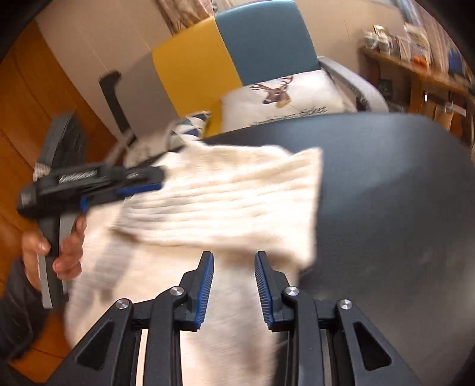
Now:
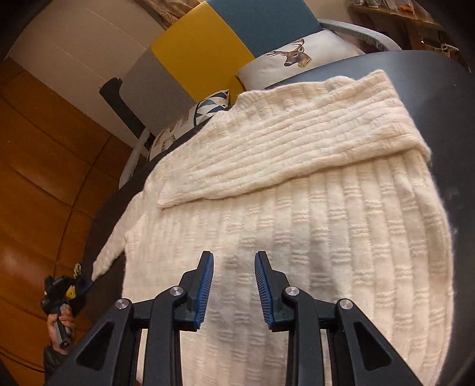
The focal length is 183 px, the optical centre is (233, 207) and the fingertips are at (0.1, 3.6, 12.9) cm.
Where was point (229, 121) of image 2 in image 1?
[171, 167]
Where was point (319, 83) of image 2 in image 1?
[251, 150]
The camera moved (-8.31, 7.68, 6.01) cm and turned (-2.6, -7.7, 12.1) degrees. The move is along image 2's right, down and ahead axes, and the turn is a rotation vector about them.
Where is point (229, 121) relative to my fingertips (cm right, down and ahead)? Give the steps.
Same point in image 1: (171, 167)
Lens distortion: too large to triangulate
Estimated depth ≈ 28.8 cm
Right of the camera ≈ -0.8 cm
Down from the camera ≈ -14.6 cm
From the fingertips = (right, down, depth) − fingertips = (-0.8, -14.6, 28.8) − (0.1, 3.6, 12.9) = (-0.9, -18.2, 15.9) cm
Between the fingers? no
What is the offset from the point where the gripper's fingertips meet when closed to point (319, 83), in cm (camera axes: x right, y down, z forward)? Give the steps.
Same point in image 1: (251, 150)
Lens distortion: too large to triangulate
Estimated depth ≈ 20.7 cm
Right of the camera ≈ 13.0 cm
Down from the camera ≈ -18.6 cm
From the fingertips = (right, down, depth) − fingertips = (13.0, -18.6, 20.7) − (0.1, 3.6, 12.9) = (12.9, -22.2, 7.8) cm
Between the fingers? no
